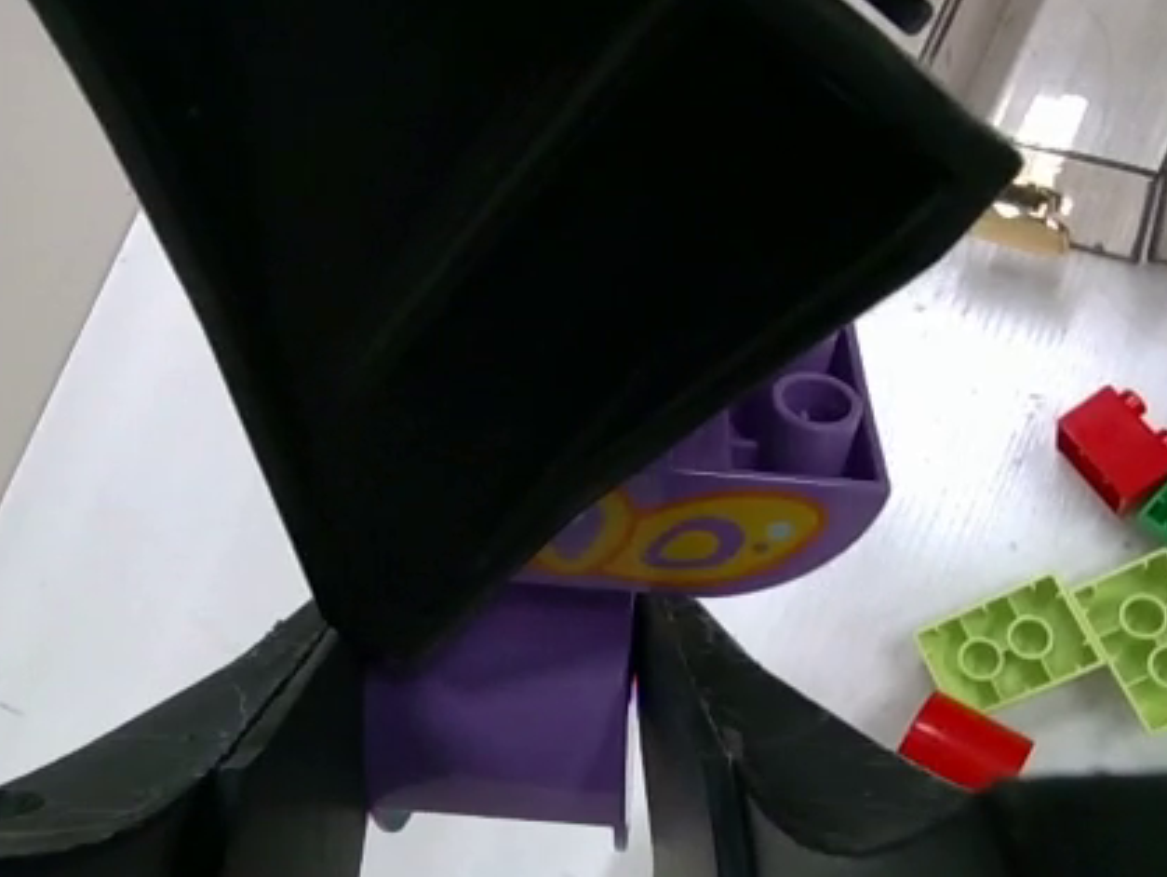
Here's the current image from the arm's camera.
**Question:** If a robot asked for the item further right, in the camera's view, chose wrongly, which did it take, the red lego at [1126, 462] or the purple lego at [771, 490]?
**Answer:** the purple lego

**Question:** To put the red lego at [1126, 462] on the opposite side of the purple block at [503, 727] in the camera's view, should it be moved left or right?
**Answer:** left

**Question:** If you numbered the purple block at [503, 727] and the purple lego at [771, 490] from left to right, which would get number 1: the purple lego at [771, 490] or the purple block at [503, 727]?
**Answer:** the purple block

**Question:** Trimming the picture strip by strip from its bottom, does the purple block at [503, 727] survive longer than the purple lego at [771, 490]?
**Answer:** no

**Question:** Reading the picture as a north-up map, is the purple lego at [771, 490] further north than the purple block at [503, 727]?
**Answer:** yes

